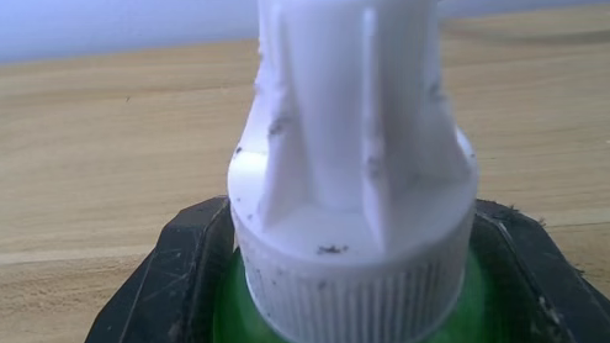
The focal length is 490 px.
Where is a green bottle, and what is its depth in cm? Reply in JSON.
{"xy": [357, 341], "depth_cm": 5.9}
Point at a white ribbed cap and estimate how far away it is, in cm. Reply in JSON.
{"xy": [353, 173], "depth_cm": 5.6}
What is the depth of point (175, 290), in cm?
6.3
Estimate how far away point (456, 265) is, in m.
0.062
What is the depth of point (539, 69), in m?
0.158
